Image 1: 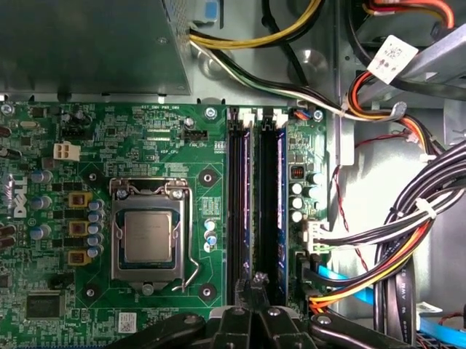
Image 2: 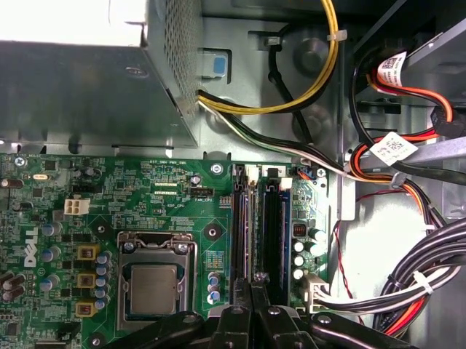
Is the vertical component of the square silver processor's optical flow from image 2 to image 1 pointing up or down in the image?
Up
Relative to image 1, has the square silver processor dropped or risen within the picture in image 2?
Dropped
